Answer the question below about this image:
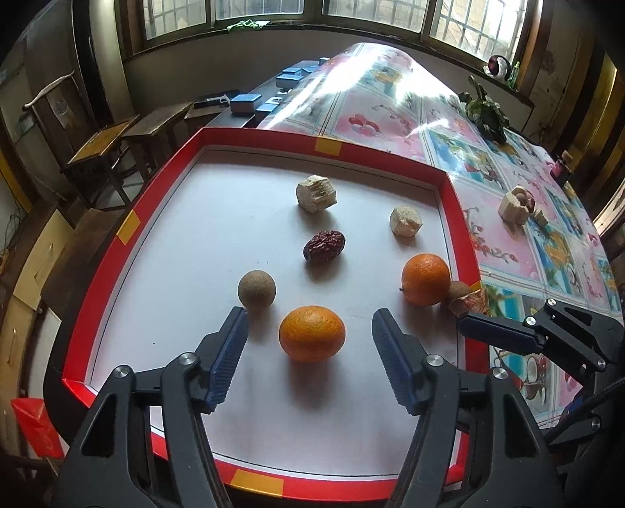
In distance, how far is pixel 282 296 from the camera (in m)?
0.15

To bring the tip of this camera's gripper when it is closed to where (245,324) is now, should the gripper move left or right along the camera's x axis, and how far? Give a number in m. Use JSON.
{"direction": "left", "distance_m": 0.031}

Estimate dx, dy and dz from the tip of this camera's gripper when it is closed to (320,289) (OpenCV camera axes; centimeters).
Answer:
(0.7, -1.2, 2.6)

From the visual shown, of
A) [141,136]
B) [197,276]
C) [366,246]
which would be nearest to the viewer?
[197,276]

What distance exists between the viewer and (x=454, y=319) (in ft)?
0.50

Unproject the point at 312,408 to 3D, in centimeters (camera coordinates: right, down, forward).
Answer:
(0.1, 8.6, 11.6)

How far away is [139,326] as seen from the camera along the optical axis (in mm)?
128

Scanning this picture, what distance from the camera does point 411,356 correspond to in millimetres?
76

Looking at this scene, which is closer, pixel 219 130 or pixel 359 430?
pixel 359 430

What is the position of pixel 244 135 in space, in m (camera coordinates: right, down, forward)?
(-0.067, -0.124, 0.219)

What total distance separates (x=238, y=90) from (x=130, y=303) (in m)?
1.46

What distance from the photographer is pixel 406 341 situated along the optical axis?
85 mm

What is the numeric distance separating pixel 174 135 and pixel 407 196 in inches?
60.57

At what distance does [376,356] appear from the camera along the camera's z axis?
0.445 ft

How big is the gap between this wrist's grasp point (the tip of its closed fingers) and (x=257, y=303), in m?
0.03

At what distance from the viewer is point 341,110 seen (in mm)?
287

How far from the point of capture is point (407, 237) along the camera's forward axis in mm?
190

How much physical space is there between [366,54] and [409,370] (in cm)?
57.3

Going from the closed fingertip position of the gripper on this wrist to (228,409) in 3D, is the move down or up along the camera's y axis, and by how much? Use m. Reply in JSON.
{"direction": "down", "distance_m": 0.053}

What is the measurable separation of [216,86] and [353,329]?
1.60 meters

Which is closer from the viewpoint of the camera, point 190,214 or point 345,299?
point 345,299

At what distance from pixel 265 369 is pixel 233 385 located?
0.02 metres

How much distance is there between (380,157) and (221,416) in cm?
24.8

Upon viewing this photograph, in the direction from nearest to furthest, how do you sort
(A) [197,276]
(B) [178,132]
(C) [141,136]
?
(A) [197,276] < (C) [141,136] < (B) [178,132]

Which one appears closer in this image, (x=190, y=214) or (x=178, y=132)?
(x=190, y=214)

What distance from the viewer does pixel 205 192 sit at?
19.6cm

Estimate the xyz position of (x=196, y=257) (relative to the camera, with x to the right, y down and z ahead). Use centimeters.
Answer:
(-8.2, 0.1, 16.1)
